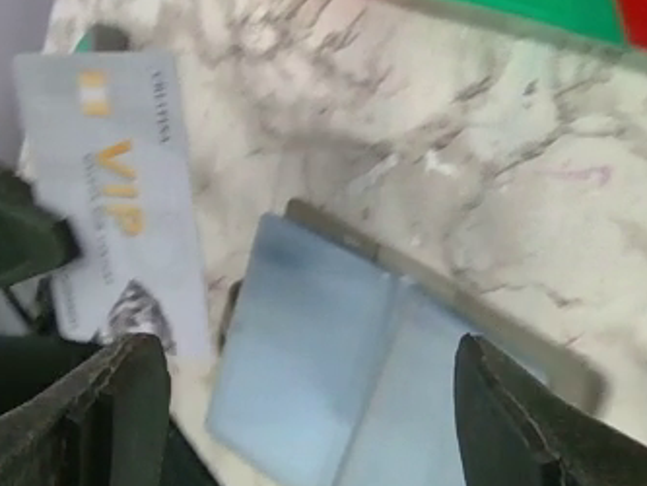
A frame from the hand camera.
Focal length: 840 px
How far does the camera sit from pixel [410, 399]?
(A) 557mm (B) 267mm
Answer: B
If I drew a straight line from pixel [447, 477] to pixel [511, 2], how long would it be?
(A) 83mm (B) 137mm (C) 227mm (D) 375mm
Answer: B
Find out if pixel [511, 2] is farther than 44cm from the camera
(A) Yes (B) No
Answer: B
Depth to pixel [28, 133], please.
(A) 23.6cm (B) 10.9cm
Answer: A
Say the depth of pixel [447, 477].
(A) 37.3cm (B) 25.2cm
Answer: B
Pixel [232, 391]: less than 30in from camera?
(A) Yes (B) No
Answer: A
